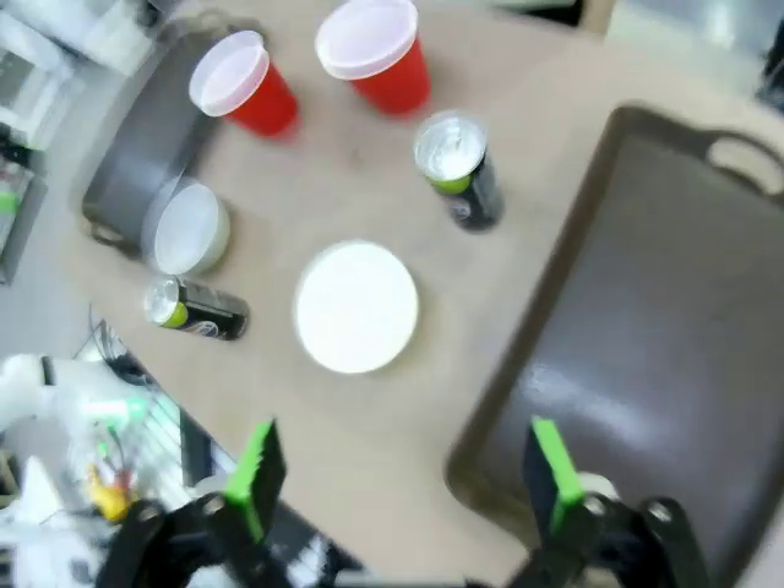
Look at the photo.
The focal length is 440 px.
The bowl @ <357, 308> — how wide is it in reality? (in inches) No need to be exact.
5 in.
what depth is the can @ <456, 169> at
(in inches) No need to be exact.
12 in.
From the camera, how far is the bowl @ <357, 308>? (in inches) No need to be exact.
15 in.
